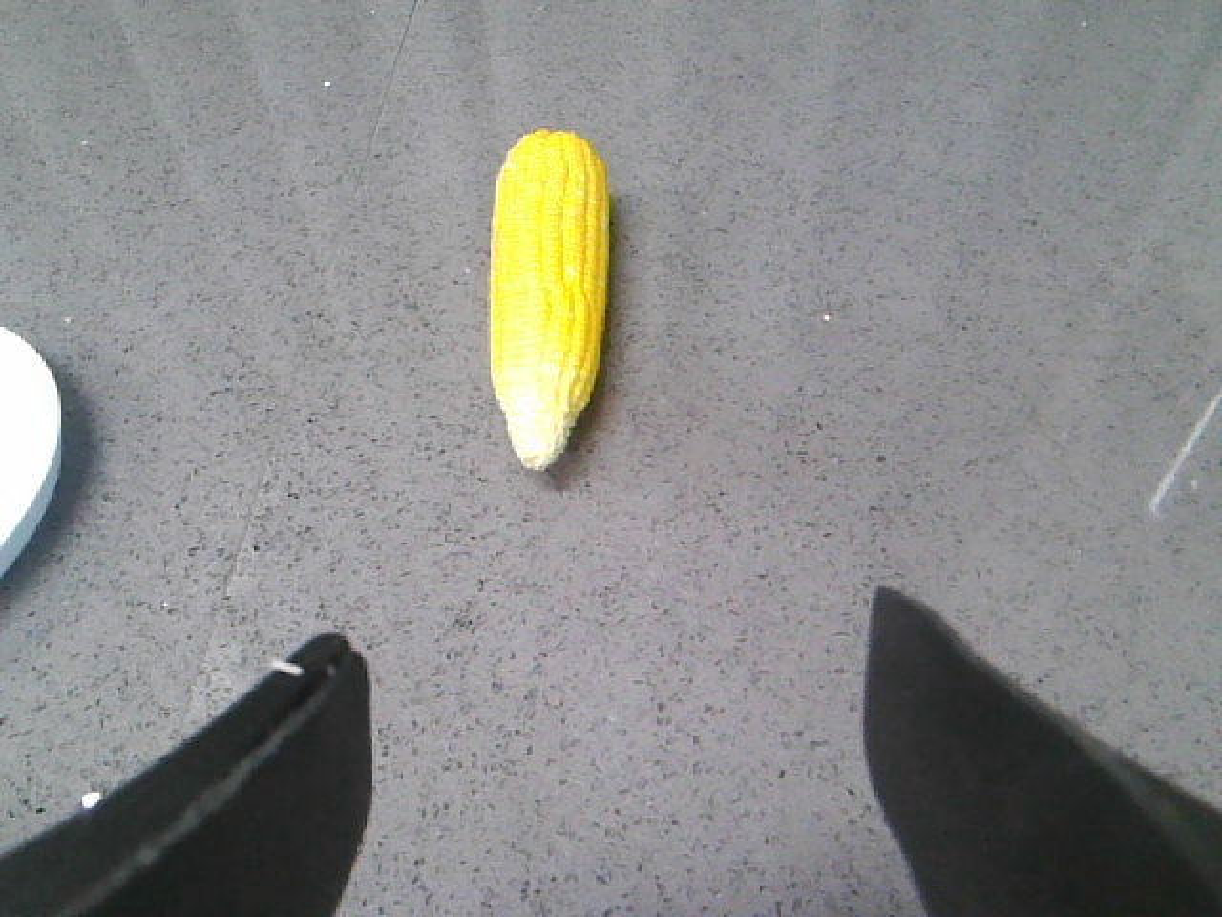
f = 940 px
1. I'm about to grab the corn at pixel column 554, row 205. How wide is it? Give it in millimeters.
45
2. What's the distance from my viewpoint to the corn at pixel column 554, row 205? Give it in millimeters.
392
